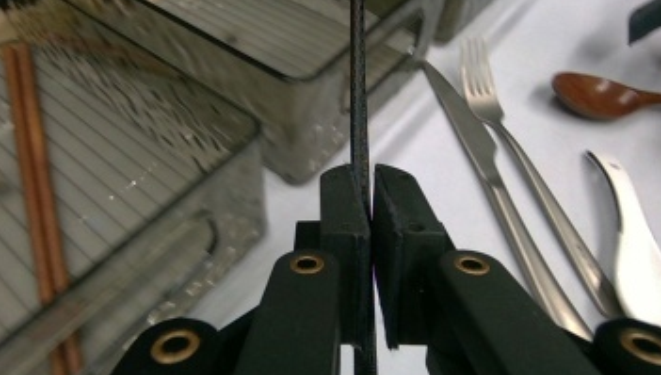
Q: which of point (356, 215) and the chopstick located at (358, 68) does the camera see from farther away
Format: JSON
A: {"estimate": "chopstick located at (358, 68)"}
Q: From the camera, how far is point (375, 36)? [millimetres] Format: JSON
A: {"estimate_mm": 204}
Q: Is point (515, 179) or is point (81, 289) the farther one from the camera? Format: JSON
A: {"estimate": "point (515, 179)"}
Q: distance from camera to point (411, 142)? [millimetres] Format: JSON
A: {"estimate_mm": 258}
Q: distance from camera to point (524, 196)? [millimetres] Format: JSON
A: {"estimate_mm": 238}
